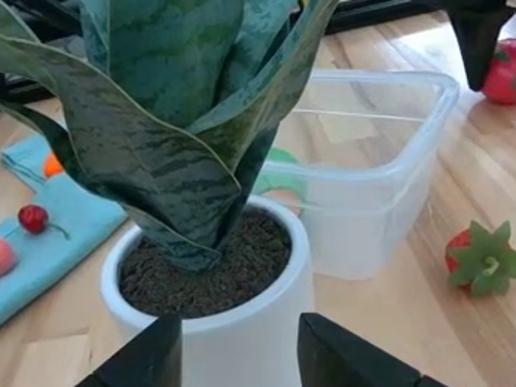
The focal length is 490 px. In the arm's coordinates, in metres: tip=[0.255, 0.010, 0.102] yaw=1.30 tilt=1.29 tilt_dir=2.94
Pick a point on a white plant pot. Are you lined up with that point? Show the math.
White plant pot: at (207, 305)
Going straight down, the gripper lands: below the picture
Offset right in the picture ≈ -0.021 m
Offset up in the picture ≈ 0.073 m
Picture right, in the arm's axes = (cos(yaw), sin(yaw)) = (cos(1.30), sin(1.30)) = (0.267, 0.964)
Picture up, in the arm's axes = (-sin(yaw), cos(yaw)) = (-0.964, 0.267)
Move = offset right · picture right + offset up · picture up = -0.021 · (0.267, 0.964) + 0.073 · (-0.964, 0.267) = (-0.076, -0.001) m
Goal = tip + move = (0.255, 0.010) + (-0.076, -0.001) = (0.179, 0.009) m
Length of the move = √((-0.076)² + (-0.001)²) = 0.076 m
Lined up (within 0.02 m)? 0.076 ≥ 0.02, so no
